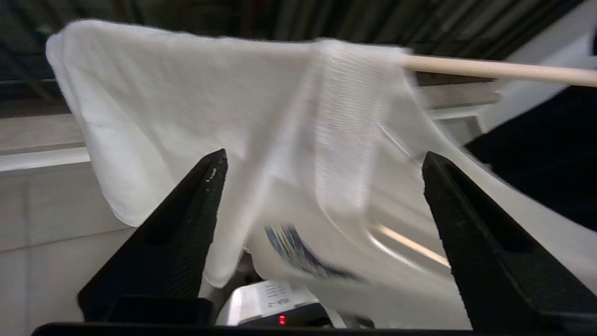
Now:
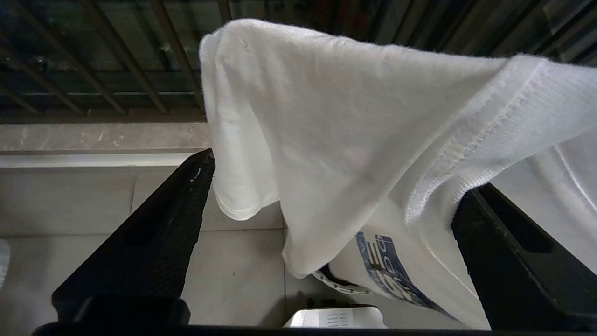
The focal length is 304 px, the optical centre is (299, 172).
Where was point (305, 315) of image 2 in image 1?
[244, 291]
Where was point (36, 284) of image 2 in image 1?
out of view
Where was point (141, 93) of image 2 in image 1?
[17, 81]
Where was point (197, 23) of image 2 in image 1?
[79, 0]
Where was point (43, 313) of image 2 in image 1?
out of view
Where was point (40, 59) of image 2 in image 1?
out of view
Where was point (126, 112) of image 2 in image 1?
out of view
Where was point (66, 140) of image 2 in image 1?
out of view
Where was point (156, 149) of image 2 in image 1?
[50, 146]
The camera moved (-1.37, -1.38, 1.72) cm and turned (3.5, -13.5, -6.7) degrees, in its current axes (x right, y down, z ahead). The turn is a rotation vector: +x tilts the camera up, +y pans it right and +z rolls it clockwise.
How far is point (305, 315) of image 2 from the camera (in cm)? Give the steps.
Same point in image 1: (244, 291)
Lens distortion: small
With the camera's turn undone = (244, 291) rotated by (-3.5, 13.5, 6.7) degrees = (301, 307)
Shift in y = 307 - 315 = -8 px, too small to triangulate
Depth ≈ 89.9 cm
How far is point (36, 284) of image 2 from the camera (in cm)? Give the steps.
Same point in image 1: out of view, so can't triangulate
Depth ≈ 112.6 cm
